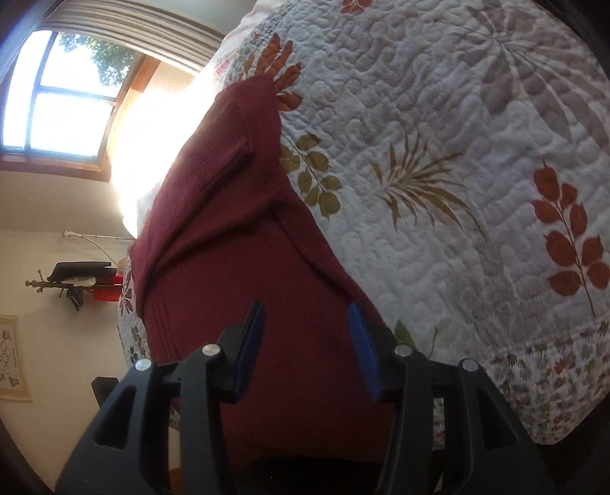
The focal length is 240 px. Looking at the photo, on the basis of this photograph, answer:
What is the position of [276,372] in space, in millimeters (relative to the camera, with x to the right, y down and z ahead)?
(-25, 102, 175)

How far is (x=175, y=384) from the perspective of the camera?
0.063 m

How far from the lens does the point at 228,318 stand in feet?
0.648

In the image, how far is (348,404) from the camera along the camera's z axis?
15.6cm

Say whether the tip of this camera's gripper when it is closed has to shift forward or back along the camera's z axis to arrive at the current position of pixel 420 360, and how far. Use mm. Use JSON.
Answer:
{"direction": "back", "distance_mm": 59}

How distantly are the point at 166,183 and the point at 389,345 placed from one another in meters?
0.317

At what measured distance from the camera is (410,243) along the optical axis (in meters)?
0.185

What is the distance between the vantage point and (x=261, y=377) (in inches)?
7.04

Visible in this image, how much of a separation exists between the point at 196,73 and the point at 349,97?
171.1 centimetres

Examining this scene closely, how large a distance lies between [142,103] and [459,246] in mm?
2147

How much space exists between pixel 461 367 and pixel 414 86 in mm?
219

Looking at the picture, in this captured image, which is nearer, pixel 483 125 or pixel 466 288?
pixel 483 125

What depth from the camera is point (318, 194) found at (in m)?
0.220

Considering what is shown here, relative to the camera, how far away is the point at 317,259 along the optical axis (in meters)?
0.182

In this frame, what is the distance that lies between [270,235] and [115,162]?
93.39 inches

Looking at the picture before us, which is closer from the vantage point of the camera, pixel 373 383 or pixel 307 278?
pixel 373 383

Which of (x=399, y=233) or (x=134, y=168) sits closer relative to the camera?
(x=399, y=233)

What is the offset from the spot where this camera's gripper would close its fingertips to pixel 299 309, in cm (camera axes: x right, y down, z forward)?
(-0.7, 1.0, 4.7)

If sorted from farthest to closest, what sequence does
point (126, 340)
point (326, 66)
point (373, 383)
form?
1. point (126, 340)
2. point (326, 66)
3. point (373, 383)

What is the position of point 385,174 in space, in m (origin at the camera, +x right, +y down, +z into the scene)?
(0.074, -0.070, 0.203)

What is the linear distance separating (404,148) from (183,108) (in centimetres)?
127.6

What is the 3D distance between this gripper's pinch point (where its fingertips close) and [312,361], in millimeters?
63

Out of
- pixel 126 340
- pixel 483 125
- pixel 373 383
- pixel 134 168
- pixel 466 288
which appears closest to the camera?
pixel 373 383

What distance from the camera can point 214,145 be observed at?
0.707ft

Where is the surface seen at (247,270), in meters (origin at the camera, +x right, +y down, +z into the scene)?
(-0.051, 0.018, 0.195)

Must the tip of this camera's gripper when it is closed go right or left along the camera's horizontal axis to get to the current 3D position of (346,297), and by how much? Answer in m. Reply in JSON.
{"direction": "right", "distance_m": 0.029}

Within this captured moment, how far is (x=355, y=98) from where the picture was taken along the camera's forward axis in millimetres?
199
